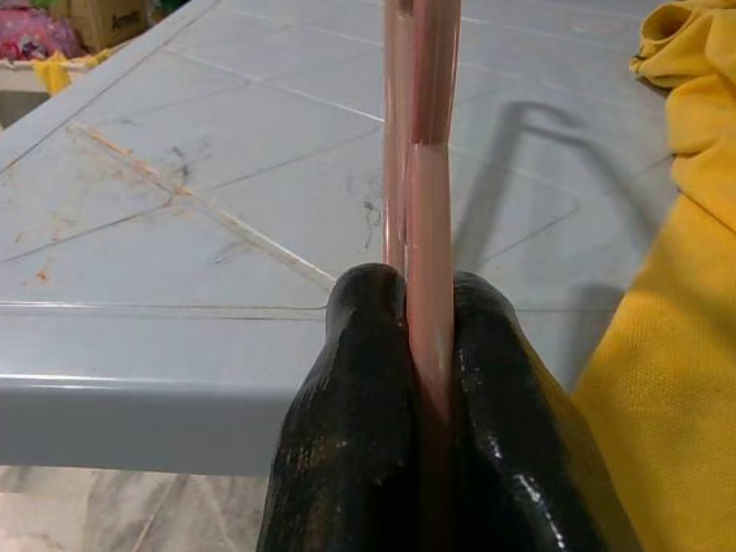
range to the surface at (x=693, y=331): 0.153m
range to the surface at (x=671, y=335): 0.152m
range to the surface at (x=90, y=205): 0.224m
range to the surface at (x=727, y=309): 0.157m
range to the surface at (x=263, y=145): 0.266m
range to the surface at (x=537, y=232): 0.201m
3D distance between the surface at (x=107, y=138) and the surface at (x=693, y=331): 0.278m
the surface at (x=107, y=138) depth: 0.278m
